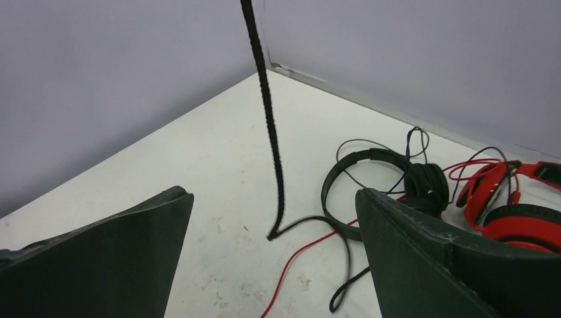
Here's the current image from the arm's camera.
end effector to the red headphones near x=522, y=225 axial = 1.9 inches
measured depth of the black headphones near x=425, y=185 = 14.2 inches
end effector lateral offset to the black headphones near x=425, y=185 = Right: 7.4 inches
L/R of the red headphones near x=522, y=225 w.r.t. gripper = Right
